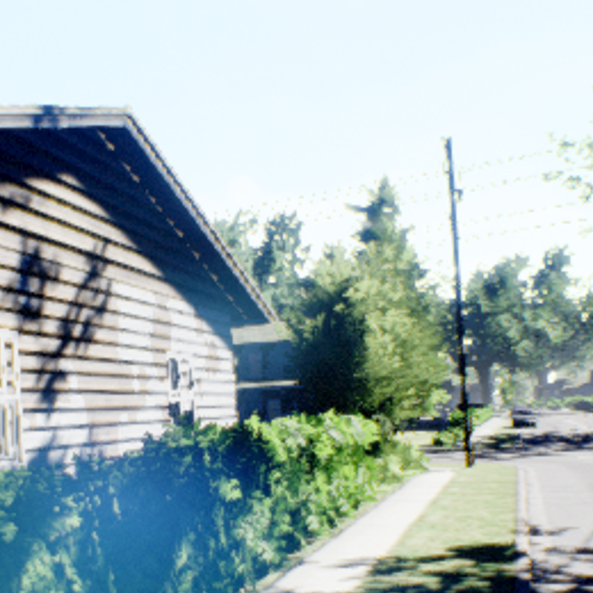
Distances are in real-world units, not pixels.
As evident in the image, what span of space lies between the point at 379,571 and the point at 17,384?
5.85 meters

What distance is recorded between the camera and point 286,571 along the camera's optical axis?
10.5 metres

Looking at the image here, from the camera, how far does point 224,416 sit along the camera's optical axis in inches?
553

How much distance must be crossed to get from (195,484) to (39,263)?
3317 mm

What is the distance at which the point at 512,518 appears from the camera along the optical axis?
1490cm

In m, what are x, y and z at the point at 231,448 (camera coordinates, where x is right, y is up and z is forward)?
(-0.91, -2.10, 9.84)

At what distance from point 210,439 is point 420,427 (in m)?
60.2

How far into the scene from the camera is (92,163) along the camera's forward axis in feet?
33.8

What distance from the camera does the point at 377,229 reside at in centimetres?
7895

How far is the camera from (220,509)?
8.16 metres

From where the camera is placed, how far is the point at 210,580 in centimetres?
816

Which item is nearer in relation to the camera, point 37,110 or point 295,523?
point 37,110

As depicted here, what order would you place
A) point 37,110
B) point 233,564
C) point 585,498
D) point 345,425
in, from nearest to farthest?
1. point 37,110
2. point 233,564
3. point 345,425
4. point 585,498

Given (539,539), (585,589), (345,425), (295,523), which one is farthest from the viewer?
(345,425)

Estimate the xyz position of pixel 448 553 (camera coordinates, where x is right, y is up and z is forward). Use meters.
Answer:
(2.36, -4.10, 11.61)

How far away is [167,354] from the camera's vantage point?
11.9 m

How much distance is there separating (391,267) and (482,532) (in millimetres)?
10303

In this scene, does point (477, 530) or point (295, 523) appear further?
point (477, 530)

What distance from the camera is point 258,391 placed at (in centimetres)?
5678

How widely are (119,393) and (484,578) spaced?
18.4ft

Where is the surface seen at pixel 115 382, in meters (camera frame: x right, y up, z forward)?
(-2.61, -1.23, 10.11)

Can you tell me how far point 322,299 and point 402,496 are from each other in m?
5.57

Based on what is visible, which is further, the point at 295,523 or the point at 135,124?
the point at 295,523
